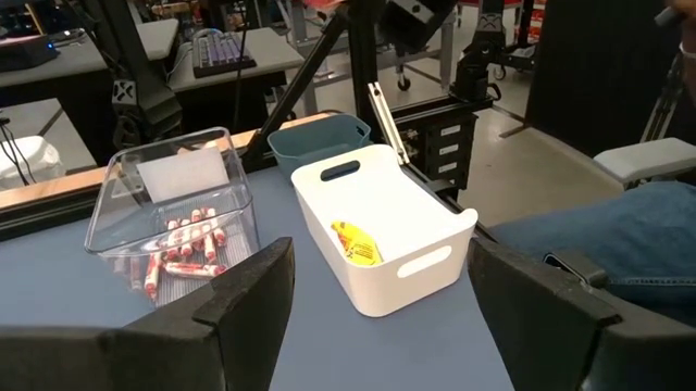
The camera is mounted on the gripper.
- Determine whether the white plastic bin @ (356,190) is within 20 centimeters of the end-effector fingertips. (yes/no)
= no
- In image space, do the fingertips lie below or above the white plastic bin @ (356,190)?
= below
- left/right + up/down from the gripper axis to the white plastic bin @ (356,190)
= 0.4 centimeters left / 9.6 centimeters down
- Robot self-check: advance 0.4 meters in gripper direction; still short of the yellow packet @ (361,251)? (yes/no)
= no
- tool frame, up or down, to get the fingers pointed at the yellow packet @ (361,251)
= down
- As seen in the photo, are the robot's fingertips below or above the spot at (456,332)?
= above
